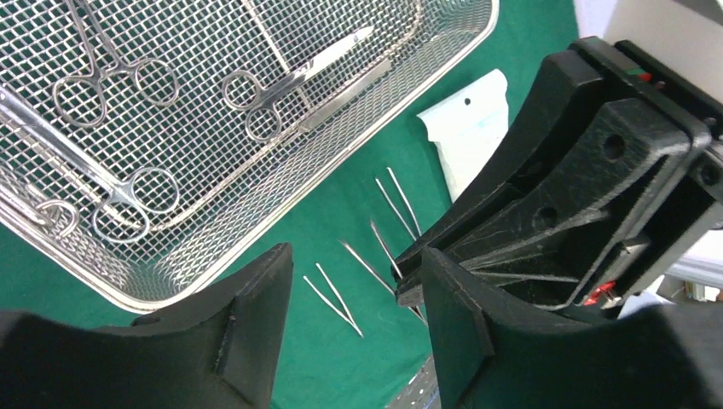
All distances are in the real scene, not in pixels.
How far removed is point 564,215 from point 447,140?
243mm

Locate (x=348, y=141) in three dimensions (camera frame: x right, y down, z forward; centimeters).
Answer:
(-0.9, -4.6, 26.0)

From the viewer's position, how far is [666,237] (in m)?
0.13

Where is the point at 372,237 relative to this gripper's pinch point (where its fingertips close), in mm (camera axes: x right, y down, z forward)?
(13, 12, 209)

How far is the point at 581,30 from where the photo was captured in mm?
513

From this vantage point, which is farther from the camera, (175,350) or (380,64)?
(380,64)

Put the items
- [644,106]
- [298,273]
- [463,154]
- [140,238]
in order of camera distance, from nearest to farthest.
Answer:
1. [644,106]
2. [140,238]
3. [298,273]
4. [463,154]

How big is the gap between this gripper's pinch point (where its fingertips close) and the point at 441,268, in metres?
0.05

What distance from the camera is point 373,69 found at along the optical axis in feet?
1.04

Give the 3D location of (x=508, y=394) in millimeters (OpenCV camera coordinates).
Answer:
(25, 31, 61)

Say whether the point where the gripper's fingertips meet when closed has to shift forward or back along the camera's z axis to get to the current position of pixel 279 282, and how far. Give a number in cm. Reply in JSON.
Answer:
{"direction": "back", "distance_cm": 2.9}

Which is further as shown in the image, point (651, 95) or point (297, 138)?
point (297, 138)

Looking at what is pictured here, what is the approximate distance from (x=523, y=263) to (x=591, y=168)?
5.5cm

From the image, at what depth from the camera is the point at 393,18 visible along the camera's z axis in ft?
1.06

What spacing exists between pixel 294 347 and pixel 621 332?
323 millimetres

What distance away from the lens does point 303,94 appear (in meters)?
0.29

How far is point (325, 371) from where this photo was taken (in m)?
0.35

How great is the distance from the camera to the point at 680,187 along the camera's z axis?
119 millimetres

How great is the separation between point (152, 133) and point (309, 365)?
0.24 meters

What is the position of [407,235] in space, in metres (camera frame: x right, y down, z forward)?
(0.048, 0.030, 0.385)

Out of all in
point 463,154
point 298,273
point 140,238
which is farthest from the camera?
point 463,154

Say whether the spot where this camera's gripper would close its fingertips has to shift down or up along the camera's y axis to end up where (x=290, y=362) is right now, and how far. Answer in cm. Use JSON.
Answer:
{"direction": "down", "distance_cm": 12.2}

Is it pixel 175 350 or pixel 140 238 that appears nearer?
pixel 175 350

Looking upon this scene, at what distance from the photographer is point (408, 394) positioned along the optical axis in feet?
1.43

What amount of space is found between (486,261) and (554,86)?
0.07 m

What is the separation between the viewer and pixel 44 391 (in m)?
0.04

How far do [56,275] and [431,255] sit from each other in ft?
0.75
